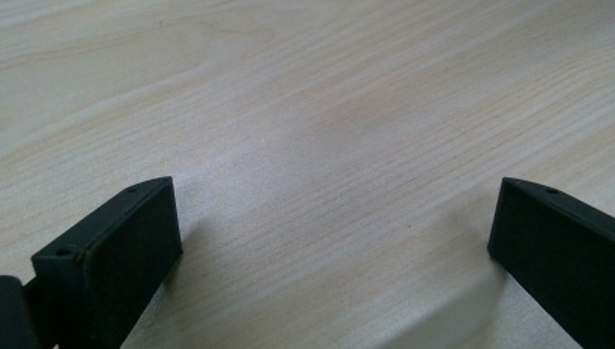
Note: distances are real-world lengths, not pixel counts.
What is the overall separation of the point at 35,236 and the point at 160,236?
54 millimetres

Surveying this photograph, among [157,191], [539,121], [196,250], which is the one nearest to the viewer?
[157,191]

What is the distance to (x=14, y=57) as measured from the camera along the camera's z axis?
0.130 meters

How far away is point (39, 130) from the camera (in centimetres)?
11.5

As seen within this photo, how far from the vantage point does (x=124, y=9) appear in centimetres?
14.3

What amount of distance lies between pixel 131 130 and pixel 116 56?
0.039m

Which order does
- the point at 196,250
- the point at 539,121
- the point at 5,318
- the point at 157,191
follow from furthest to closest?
the point at 539,121
the point at 196,250
the point at 157,191
the point at 5,318

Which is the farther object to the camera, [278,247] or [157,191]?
[278,247]

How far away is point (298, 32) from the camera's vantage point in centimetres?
13.7

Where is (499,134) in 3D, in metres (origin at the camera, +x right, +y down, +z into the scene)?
(0.068, -0.014, 0.116)

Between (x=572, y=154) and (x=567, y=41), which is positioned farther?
(x=567, y=41)

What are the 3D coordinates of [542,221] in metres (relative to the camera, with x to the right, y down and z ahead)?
(0.051, 0.010, 0.071)

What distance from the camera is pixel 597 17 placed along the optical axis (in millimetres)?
141

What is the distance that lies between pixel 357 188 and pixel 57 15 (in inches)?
5.96

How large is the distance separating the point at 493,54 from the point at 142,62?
143 mm

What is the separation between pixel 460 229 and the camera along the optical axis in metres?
0.101

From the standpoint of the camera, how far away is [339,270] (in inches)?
3.75

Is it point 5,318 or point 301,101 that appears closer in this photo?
point 5,318

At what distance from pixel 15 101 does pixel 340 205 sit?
12.8 cm

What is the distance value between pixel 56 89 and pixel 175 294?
9.5 cm

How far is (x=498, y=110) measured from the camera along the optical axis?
0.396 feet

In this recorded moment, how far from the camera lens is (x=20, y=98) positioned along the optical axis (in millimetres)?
121

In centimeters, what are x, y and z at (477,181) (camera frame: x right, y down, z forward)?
(5.6, 0.2, 10.8)
